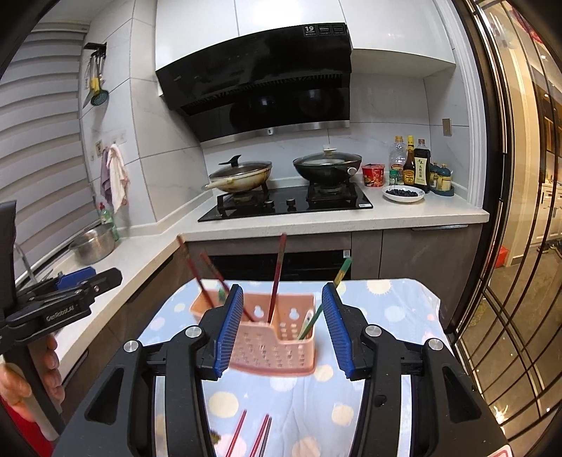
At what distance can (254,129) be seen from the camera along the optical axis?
111.0 centimetres

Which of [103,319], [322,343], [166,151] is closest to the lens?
[322,343]

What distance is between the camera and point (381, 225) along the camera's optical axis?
0.710 metres

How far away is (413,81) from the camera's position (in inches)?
34.33

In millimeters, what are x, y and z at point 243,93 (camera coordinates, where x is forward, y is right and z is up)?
(887, -187, 695)

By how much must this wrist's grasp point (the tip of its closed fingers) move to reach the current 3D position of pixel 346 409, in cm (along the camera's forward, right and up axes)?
(11.7, 9.7, -22.8)

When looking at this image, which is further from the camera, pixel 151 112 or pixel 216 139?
pixel 216 139

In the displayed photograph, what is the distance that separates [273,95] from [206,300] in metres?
1.006

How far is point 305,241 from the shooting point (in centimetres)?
79.6

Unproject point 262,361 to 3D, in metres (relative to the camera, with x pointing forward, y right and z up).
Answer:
(0.311, -0.032, -0.202)

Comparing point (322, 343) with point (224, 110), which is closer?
point (322, 343)

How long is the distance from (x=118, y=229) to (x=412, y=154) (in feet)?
5.183

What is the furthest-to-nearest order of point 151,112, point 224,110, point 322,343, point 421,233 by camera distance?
point 224,110 → point 151,112 → point 421,233 → point 322,343

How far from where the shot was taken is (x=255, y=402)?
10.92 inches

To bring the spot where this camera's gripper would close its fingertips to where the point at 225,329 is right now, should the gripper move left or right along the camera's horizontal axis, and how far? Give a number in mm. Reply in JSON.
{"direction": "left", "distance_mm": 25}

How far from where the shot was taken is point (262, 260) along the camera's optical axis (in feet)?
2.845

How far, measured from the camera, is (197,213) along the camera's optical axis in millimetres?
1075

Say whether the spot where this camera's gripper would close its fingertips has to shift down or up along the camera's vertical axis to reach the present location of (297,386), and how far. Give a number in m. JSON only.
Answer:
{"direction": "down", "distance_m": 0.213}

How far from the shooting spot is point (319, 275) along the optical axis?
0.863 m

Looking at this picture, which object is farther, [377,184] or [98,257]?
[377,184]

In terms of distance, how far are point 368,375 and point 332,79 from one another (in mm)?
1069

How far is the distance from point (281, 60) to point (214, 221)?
0.758m

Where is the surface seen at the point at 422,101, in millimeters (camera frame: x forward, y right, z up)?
(919, 840, 811)

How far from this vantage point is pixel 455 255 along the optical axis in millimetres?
718

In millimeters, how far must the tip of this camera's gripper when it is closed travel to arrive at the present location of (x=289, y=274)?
760

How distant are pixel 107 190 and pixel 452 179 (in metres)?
1.720

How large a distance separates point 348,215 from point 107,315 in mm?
857
